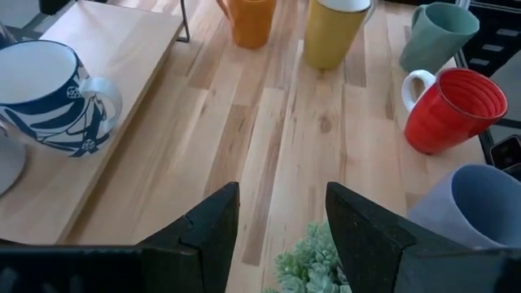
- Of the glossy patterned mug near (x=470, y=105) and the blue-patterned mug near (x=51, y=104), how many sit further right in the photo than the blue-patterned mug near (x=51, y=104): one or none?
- one
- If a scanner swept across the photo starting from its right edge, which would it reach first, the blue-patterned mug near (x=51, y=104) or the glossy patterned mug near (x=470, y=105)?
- the glossy patterned mug
